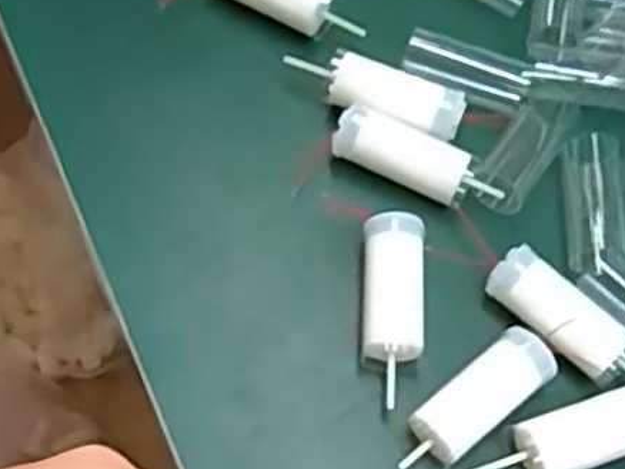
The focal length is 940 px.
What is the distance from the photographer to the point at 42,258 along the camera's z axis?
1.103m

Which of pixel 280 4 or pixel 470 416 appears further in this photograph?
pixel 280 4

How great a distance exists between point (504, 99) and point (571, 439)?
13.6 cm

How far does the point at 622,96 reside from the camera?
36.2cm

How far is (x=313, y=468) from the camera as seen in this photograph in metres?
0.295

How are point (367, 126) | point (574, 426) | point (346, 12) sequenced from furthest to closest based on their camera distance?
point (346, 12) → point (367, 126) → point (574, 426)

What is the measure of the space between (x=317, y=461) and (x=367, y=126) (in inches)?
4.71

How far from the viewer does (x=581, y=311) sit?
0.307m

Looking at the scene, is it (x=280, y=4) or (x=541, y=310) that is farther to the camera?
(x=280, y=4)

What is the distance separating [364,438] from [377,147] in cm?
10.4

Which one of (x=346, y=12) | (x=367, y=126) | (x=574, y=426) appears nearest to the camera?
(x=574, y=426)

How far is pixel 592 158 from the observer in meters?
0.350

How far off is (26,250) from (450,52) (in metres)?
0.845

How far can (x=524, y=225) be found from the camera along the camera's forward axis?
1.122 ft

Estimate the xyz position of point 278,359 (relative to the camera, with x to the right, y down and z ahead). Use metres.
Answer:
(-0.011, 0.042, 0.312)

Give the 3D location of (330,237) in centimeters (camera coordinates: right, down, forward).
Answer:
(0.6, 0.1, 32.7)

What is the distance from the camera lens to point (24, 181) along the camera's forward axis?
1095mm

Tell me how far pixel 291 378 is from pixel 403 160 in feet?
0.296

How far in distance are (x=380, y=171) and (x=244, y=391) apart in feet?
0.312

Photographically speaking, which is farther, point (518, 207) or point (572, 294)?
point (518, 207)

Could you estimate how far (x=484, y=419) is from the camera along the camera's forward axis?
29.6cm

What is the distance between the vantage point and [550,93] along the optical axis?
14.19 inches

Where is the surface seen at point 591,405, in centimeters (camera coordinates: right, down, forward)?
(8.9, 5.5, 29.9)
